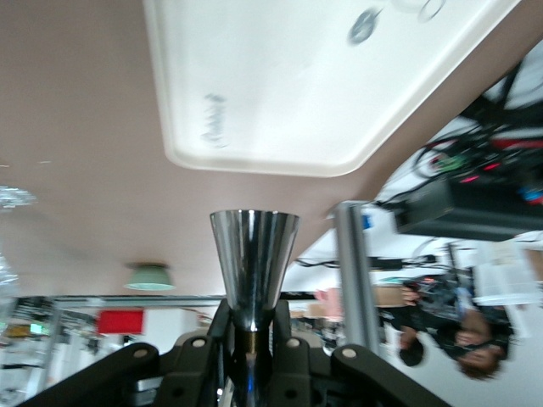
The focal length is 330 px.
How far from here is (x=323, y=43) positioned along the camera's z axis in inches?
9.35

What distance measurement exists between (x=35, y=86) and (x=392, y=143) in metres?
0.348

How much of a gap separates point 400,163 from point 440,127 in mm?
81

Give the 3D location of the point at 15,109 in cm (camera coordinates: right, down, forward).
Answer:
(-23.4, -8.8, 29.5)

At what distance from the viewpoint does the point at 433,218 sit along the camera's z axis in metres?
0.477

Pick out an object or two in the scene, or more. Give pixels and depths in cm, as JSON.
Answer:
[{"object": "cup", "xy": [255, 264], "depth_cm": 12.8}, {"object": "tray", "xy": [280, 94], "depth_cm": 28.7}]

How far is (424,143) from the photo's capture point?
0.378 m

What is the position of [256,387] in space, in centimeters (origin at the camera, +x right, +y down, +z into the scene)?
(-0.7, 7.0, 12.7)

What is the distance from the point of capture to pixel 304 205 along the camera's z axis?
543mm

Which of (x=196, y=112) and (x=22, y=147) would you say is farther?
(x=22, y=147)

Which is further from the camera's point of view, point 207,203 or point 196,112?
point 207,203

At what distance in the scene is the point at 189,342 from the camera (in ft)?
0.390

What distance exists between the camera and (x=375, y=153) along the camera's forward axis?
0.390 metres

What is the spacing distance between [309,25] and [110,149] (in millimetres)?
256

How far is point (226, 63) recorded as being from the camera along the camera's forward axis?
251 millimetres

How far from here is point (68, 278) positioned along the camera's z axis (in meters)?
1.095

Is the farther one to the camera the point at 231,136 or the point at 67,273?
the point at 67,273

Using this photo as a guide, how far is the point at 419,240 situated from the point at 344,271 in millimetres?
396
